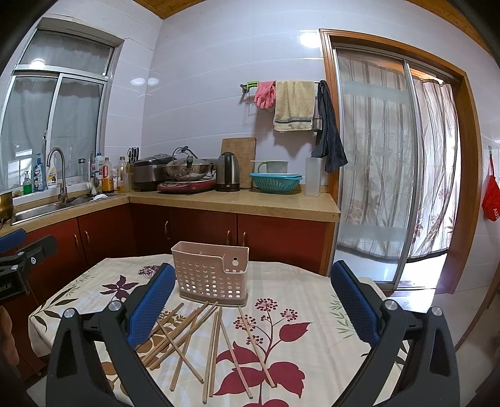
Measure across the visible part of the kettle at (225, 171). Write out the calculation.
Physical size ≈ 13.3 cm
Opposite edges: (216, 171), (239, 171)
Size in pixels = 239 − 216 = 23 px
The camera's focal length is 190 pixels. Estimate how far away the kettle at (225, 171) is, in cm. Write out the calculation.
Distance from the camera = focal length × physical size / size in pixels = 190 × 13.3 / 23 = 109.9 cm
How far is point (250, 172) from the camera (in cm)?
125.5
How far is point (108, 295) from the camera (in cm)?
40.4
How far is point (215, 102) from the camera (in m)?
1.300
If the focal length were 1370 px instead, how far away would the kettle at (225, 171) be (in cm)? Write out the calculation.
Distance from the camera = focal length × physical size / size in pixels = 1370 × 13.3 / 23 = 792.2 cm
